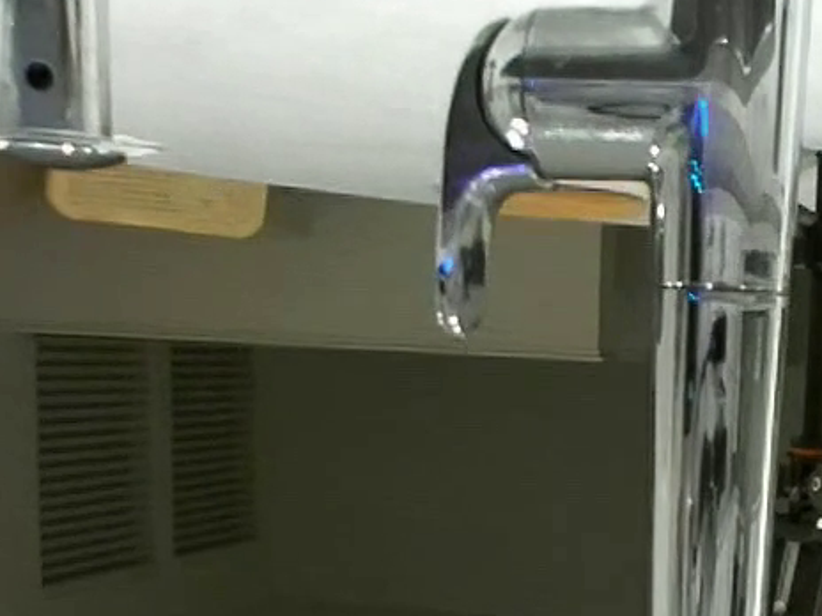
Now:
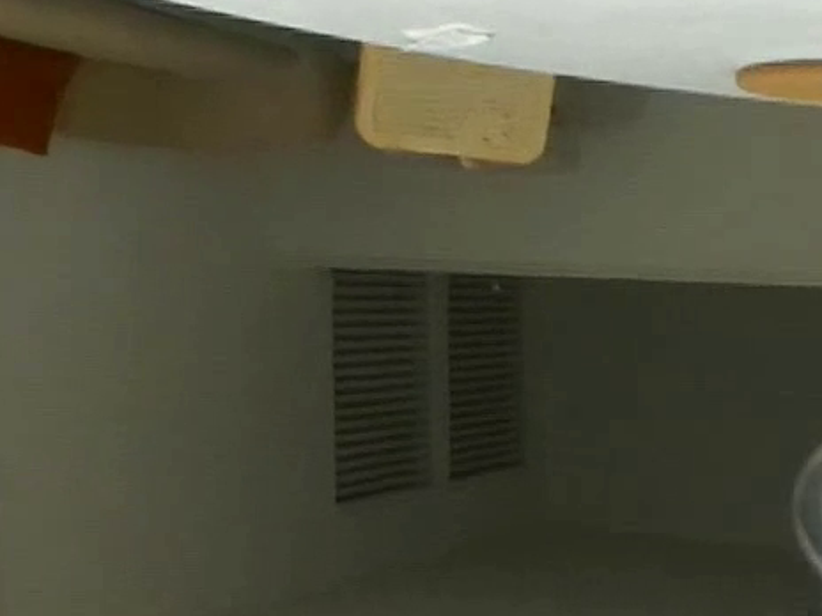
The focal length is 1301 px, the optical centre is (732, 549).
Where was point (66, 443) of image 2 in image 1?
out of view
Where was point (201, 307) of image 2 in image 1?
out of view
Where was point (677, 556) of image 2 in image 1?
out of view
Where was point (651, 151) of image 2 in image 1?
[386, 221]
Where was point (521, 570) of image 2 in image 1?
out of view
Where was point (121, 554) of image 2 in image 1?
out of view
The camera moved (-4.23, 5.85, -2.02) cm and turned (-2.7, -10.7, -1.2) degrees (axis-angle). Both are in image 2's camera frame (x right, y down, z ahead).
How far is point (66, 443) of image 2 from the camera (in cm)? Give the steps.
Same point in image 1: out of view, so can't triangulate
Depth ≈ 528.9 cm
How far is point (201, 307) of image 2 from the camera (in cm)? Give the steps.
Same point in image 1: out of view, so can't triangulate
Depth ≈ 578.1 cm
